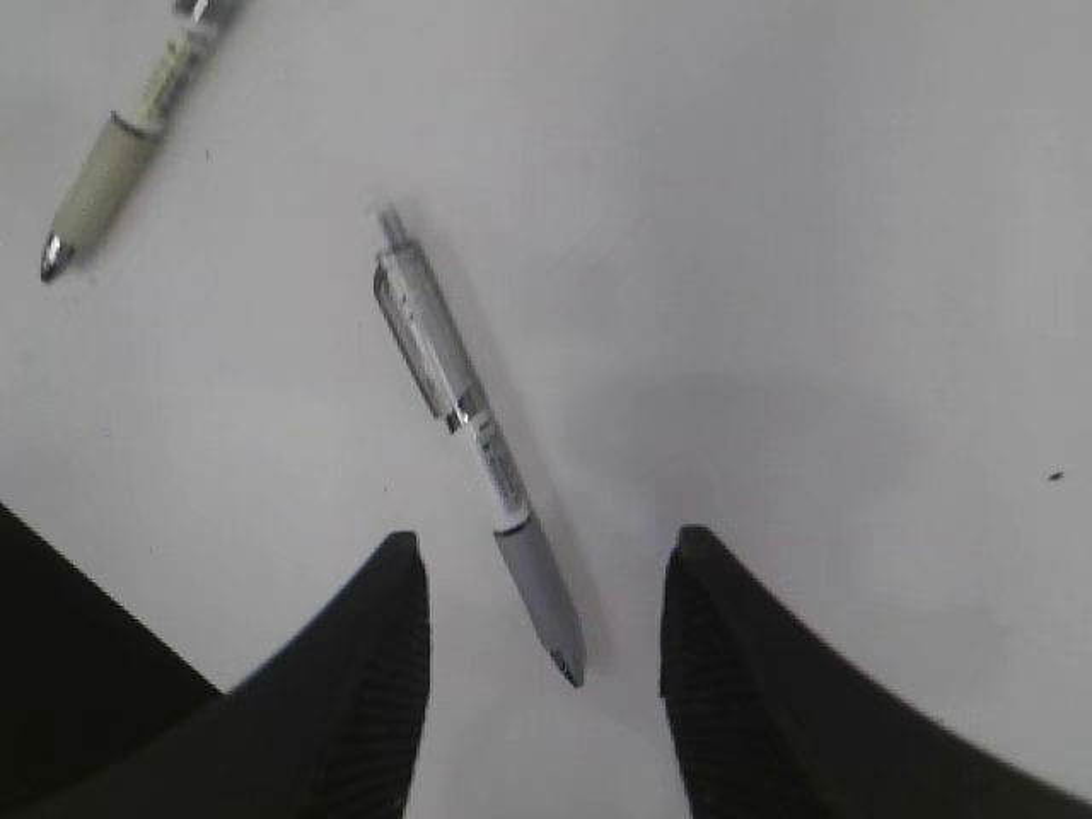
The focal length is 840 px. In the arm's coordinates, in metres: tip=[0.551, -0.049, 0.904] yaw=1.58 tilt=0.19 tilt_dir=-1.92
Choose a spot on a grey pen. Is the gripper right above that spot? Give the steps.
Grey pen: pixel (461, 394)
Where the gripper would land: (605, 330)
Error right in the picture ≈ -0.039 m
Error up in the picture ≈ -0.021 m
Picture right, in the arm's axes = (cos(yaw), sin(yaw)) = (cos(1.58), sin(1.58)) = (-0.009, 1.000)
Picture up, in the arm's axes = (-sin(yaw), cos(yaw)) = (-1.000, -0.009)
Move = error right × picture right + error up × picture up = -0.039 × (-0.009, 1.000) + (-0.021) × (-1.000, -0.009) = (0.021, -0.039) m
Goal = tip + move = (0.551, -0.049) + (0.021, -0.039) = (0.572, -0.088) m
Distance to move = √(0.021² + (-0.039)²) = 0.044 m
Lined up (within 0.02 m)? 0.044 ≥ 0.02, so no
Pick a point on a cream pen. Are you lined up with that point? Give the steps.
Cream pen: pixel (128, 147)
Where the gripper would land: (605, 330)
Error right in the picture ≈ -0.129 m
Error up in the picture ≈ 0.043 m
Picture right, in the arm's axes = (cos(yaw), sin(yaw)) = (cos(1.58), sin(1.58)) = (-0.009, 1.000)
Picture up, in the arm's axes = (-sin(yaw), cos(yaw)) = (-1.000, -0.009)
Move = error right × picture right + error up × picture up = -0.129 × (-0.009, 1.000) + 0.043 × (-1.000, -0.009) = (-0.042, -0.129) m
Goal = tip + move = (0.551, -0.049) + (-0.042, -0.129) = (0.509, -0.178) m
Distance to move = √((-0.042)² + (-0.129)²) = 0.136 m
Lined up (within 0.02 m)? 0.136 ≥ 0.02, so no
